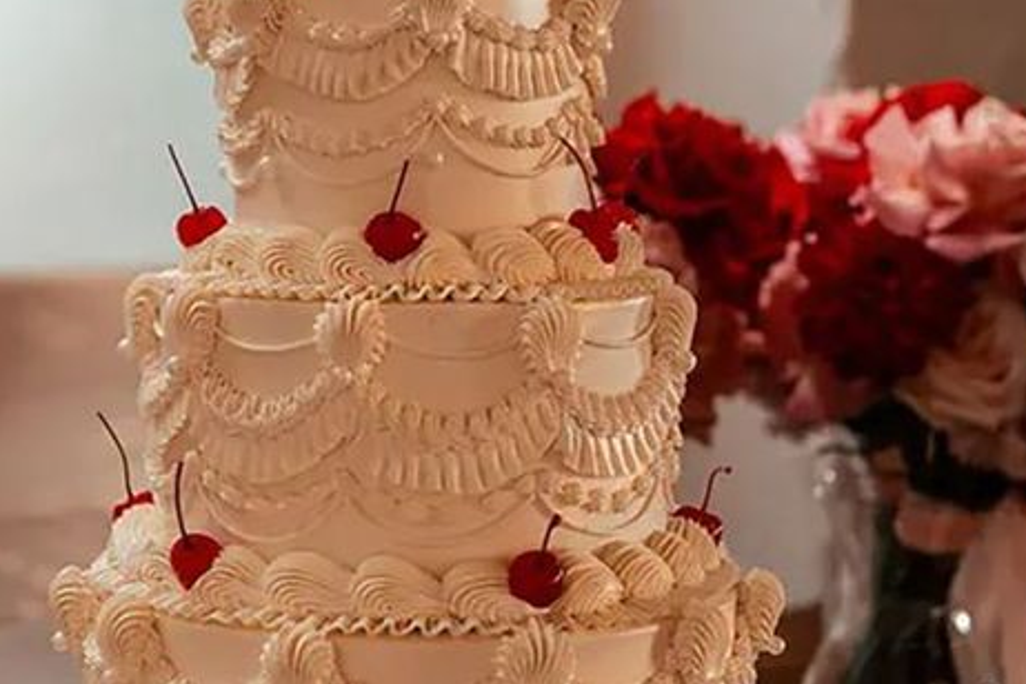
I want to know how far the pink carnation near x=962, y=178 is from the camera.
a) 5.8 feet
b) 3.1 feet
a) 5.8 feet
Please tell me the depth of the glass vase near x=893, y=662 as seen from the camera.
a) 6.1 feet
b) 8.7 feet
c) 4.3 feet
a) 6.1 feet
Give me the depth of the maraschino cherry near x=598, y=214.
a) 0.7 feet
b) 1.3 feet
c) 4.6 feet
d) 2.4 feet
c) 4.6 feet
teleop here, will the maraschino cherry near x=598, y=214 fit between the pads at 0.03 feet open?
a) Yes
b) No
b) No
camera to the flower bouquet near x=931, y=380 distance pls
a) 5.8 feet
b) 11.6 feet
a) 5.8 feet
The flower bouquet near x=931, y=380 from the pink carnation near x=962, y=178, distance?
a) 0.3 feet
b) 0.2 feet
a) 0.3 feet
